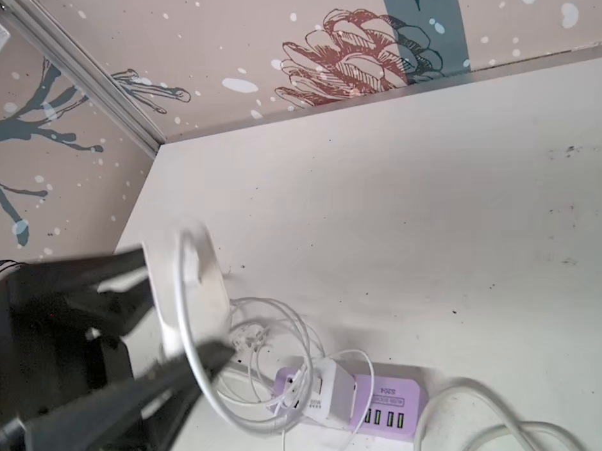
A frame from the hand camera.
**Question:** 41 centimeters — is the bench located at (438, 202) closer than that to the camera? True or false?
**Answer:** False

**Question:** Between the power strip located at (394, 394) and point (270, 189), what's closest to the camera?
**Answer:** The power strip located at (394, 394).

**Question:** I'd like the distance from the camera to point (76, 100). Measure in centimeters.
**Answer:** The depth is 82.7 centimeters.

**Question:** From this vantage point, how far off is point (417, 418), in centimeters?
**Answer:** I'd say 37.7 centimeters.

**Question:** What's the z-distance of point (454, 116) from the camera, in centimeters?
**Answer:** Close to 57.6 centimeters.

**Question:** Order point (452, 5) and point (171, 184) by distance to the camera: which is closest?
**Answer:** Point (452, 5) is closer.

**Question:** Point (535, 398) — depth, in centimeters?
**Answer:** Roughly 36.9 centimeters from the viewpoint.

